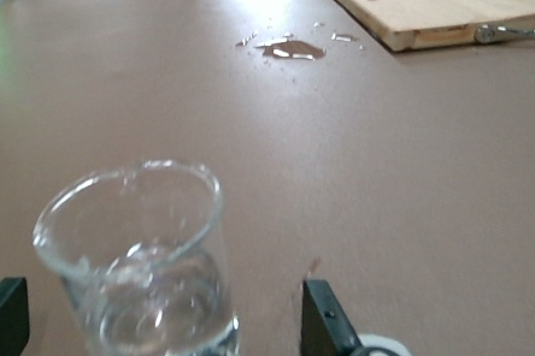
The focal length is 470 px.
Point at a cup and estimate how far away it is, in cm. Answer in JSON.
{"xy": [130, 238], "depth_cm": 20.3}
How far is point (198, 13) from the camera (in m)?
0.595
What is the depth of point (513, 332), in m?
0.137
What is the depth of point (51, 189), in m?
0.252
